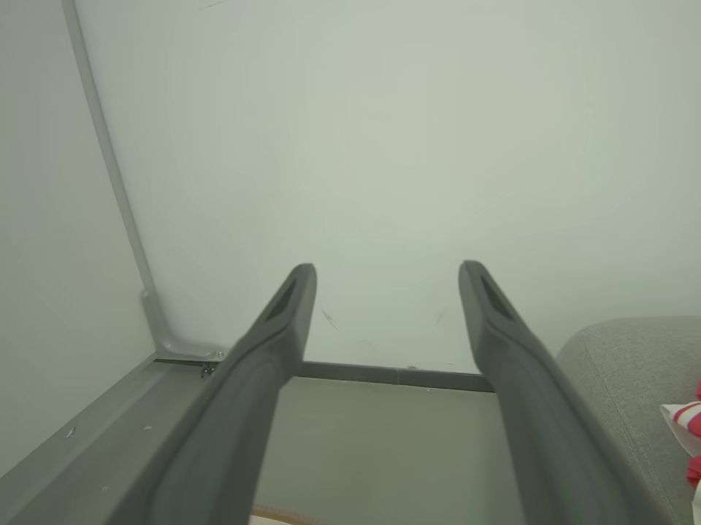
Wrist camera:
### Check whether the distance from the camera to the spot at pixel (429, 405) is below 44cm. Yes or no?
no

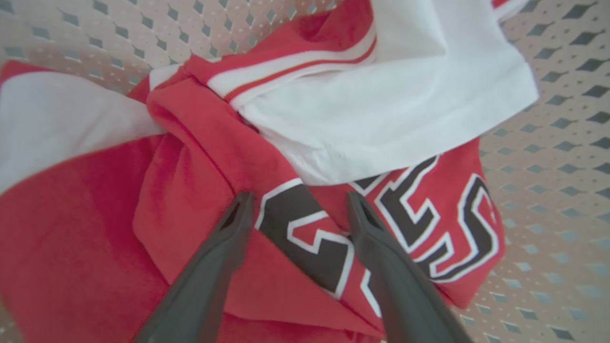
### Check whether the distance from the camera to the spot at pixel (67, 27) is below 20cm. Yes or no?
yes

